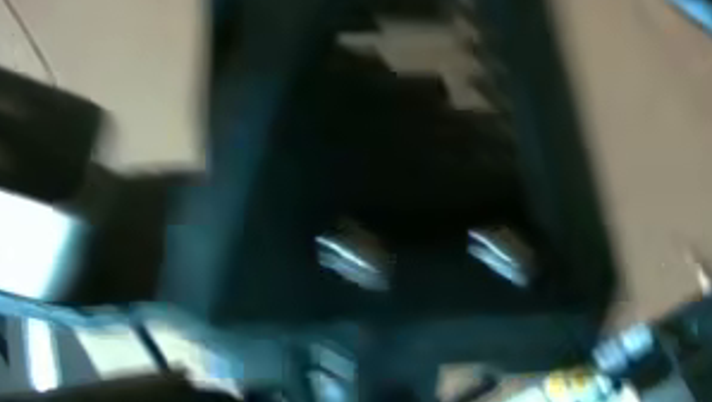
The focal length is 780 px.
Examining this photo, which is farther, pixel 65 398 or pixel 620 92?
pixel 620 92

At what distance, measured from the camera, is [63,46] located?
40.35 inches

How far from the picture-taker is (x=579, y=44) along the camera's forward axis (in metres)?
0.963

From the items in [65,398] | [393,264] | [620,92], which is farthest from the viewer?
[620,92]

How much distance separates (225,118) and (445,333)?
0.043 metres

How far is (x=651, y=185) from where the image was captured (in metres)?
0.961

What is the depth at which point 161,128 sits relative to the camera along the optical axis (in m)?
1.017

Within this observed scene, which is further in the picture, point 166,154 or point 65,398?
point 166,154

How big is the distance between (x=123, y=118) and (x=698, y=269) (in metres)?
0.759

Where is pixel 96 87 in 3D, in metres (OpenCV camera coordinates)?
(-0.330, -0.143, 1.020)

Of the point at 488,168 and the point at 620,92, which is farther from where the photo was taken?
the point at 620,92

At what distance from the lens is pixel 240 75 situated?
10.6cm

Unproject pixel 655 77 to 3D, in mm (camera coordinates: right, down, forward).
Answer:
(370, -151, 957)

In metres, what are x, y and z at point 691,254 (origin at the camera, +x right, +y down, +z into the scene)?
(0.424, 0.068, 0.959)

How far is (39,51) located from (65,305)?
3.167ft

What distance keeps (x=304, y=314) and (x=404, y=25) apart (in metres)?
0.040

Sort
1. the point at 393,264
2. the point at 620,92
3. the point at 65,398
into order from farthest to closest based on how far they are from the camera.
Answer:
the point at 620,92 > the point at 65,398 > the point at 393,264

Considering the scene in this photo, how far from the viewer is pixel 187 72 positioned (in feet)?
3.297

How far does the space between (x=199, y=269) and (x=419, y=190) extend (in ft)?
0.105

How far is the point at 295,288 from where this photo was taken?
4.12 inches

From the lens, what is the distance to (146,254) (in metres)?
0.163

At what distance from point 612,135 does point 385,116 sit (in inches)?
36.13

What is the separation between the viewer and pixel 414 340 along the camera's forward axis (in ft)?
0.358
